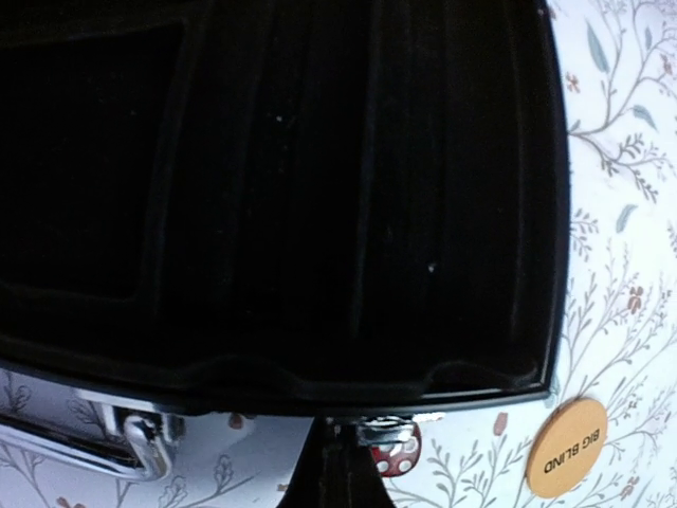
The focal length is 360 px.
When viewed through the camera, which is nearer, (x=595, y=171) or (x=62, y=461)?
(x=62, y=461)

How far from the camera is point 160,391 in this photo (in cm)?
5.6

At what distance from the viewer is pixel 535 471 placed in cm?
11.2

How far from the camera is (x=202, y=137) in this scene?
0.08m

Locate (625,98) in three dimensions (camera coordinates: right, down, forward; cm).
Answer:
(14.6, -7.6, 13.0)

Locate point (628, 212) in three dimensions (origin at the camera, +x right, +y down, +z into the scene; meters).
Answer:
(0.134, -0.017, 0.127)

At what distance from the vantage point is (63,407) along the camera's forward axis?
84 millimetres

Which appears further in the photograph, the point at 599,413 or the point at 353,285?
the point at 599,413

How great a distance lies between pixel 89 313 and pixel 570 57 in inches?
7.92

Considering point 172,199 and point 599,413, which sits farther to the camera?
point 599,413

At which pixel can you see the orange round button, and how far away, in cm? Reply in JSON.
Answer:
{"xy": [568, 448], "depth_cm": 11.4}

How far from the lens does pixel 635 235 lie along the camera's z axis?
127 millimetres

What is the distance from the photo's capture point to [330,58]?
9.2cm

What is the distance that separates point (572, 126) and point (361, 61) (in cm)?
9.4

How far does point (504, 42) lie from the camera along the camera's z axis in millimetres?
93

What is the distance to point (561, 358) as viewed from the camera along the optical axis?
11.7 cm

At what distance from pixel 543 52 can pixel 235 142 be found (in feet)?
0.30

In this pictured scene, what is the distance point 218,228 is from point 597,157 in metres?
0.15
